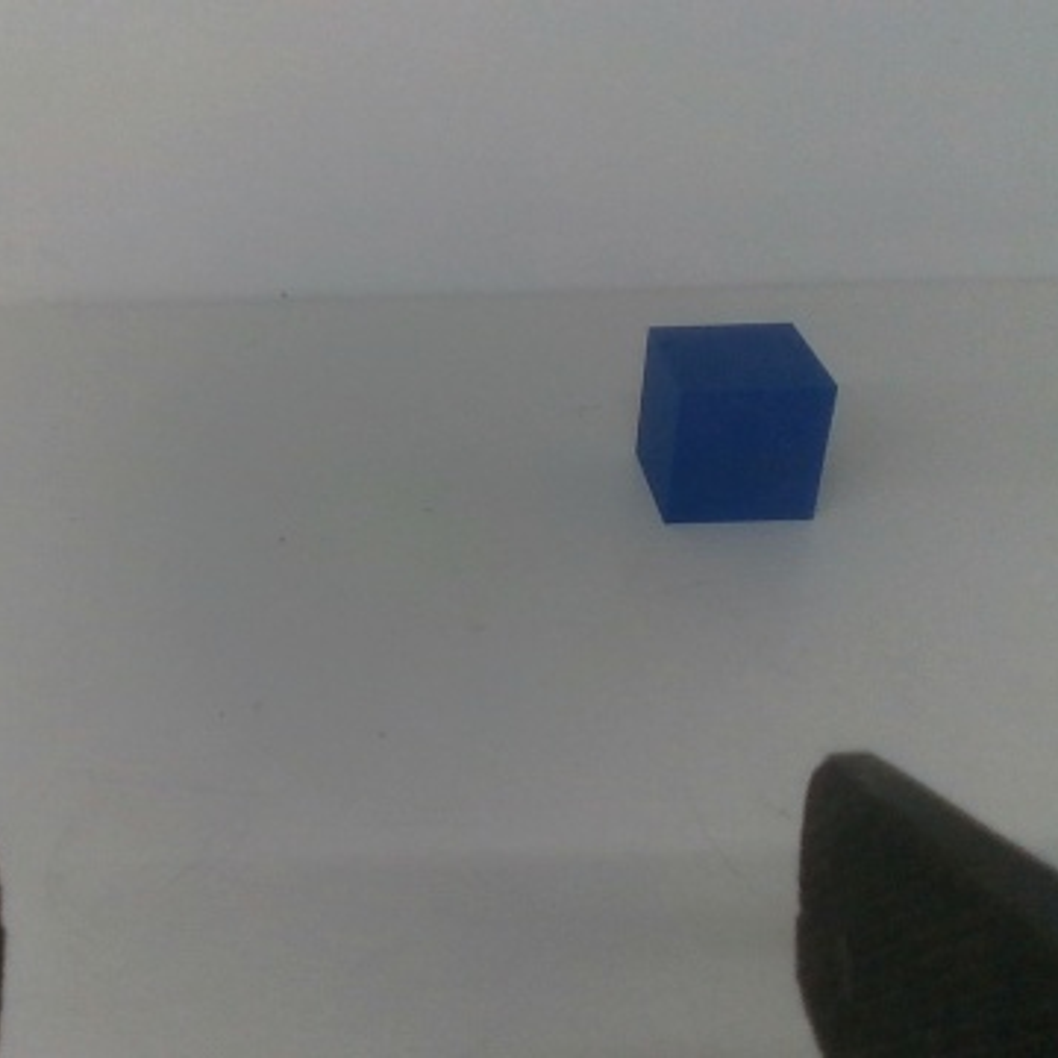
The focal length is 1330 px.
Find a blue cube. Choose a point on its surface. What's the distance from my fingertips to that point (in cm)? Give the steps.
Where the fingertips would meet: pixel (410, 876), depth ≈ 11.9 cm
Blue cube: pixel (736, 380), depth ≈ 43.7 cm
Forward = object depth − fingertip depth = 43.7 − 11.9 = 31.8 cm
Right of the fingertips ≈ 11.7 cm
Down from the fingertips ≈ -8.0 cm
Total distance = √(forward² + right² + down²) = √(31.8² + 11.7² + (-8.0)²) = 34.8 cm
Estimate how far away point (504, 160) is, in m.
0.602
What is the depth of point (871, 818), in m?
0.103
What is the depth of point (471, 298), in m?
0.644
